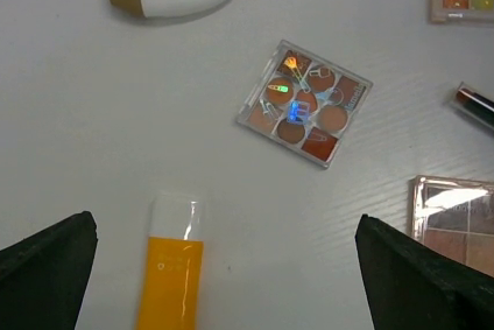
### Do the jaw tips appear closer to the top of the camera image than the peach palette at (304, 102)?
no

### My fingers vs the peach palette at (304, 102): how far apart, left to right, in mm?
right by 49 millimeters

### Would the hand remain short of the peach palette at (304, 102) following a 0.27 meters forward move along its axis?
no

